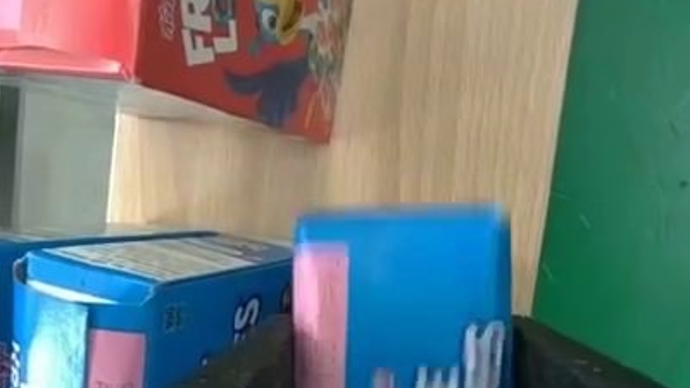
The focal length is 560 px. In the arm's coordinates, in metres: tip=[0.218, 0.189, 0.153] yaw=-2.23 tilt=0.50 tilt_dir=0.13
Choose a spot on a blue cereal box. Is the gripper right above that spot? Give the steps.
Blue cereal box: at (131, 307)
Spot straight below the gripper: (401, 338)
Error right in the image ~ -0.052 m
Error up in the image ~ 0.005 m
Image right, in the arm's axes = (cos(yaw), sin(yaw)) = (cos(-2.23), sin(-2.23)) = (-0.612, -0.790)
Image up, in the arm's axes = (-sin(yaw), cos(yaw)) = (0.790, -0.612)
Move = error right * image right + error up * image up = -0.052 * (-0.612, -0.790) + 0.005 * (0.790, -0.612) = (0.036, 0.038) m
Target = tip + move = (0.218, 0.189) + (0.036, 0.038) = (0.254, 0.227) m
Distance to move = sqrt(0.036**2 + 0.038**2) = 0.052 m
Lined up (within 0.02 m)? 0.052 >= 0.02, so no
